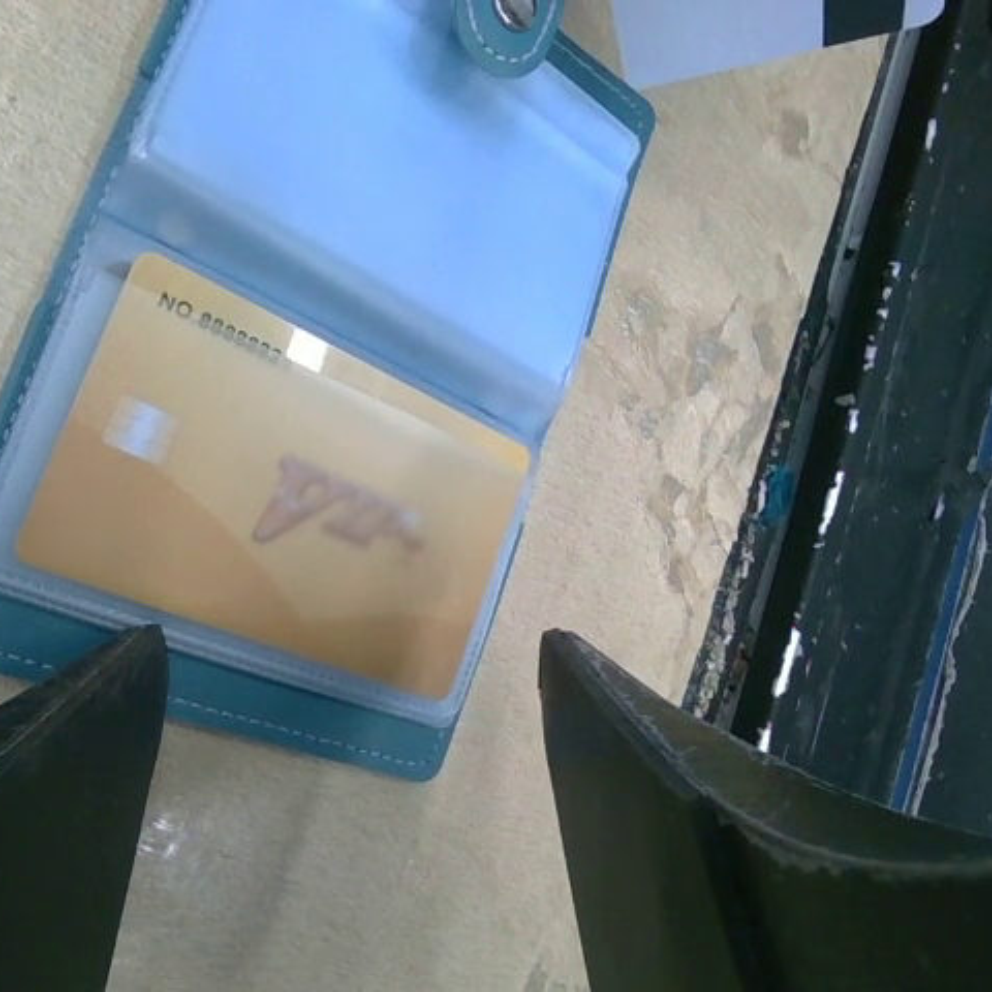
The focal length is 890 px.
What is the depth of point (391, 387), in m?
0.166
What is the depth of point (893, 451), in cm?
25.2
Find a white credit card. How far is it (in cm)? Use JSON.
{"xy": [689, 42], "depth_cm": 16.1}
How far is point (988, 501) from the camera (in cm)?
27.0
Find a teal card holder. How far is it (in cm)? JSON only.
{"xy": [385, 184], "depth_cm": 16.4}
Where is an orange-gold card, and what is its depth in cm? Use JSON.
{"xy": [275, 497], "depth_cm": 15.6}
